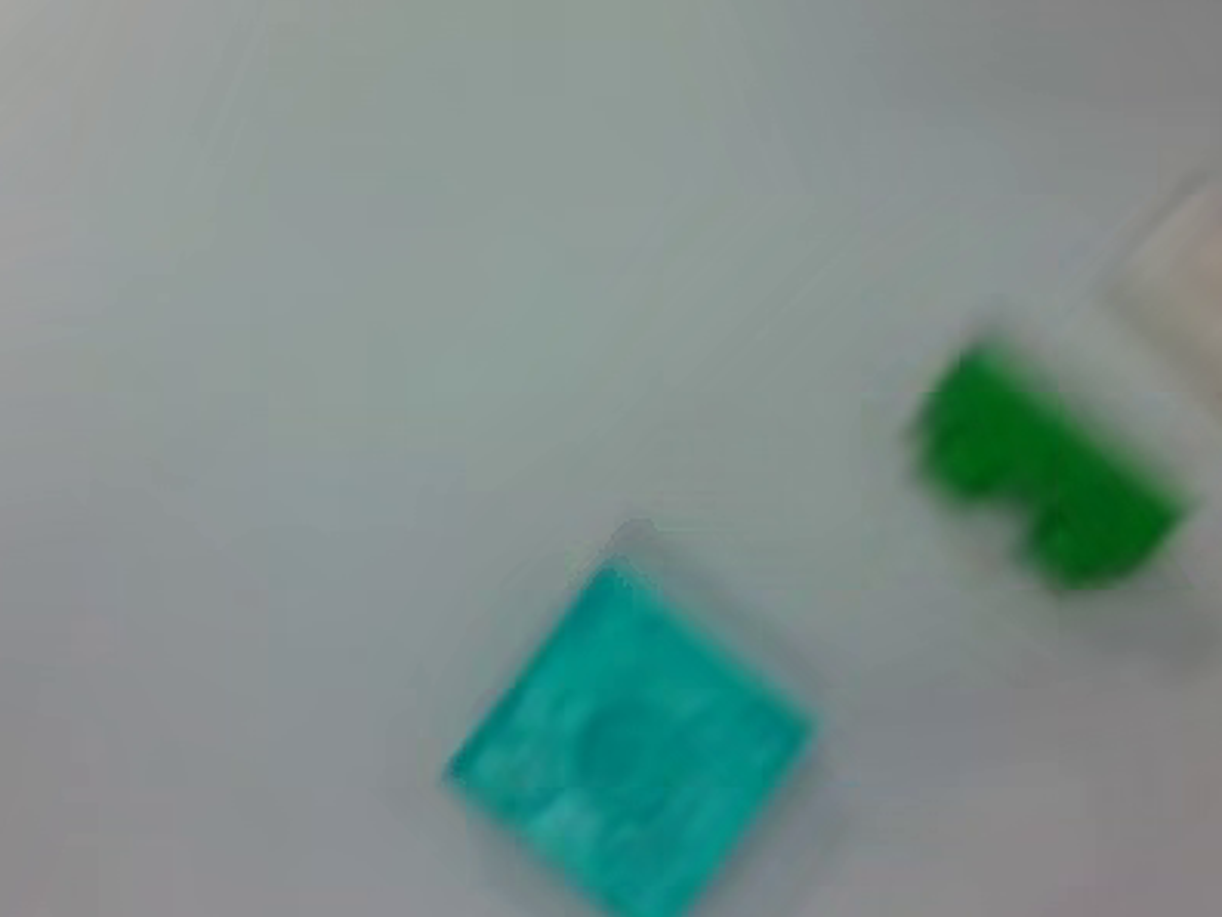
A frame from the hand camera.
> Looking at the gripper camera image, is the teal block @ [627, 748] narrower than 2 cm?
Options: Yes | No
No
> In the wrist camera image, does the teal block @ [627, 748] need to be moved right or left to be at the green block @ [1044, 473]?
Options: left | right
right
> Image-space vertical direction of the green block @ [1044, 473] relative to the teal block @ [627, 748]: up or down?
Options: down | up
up
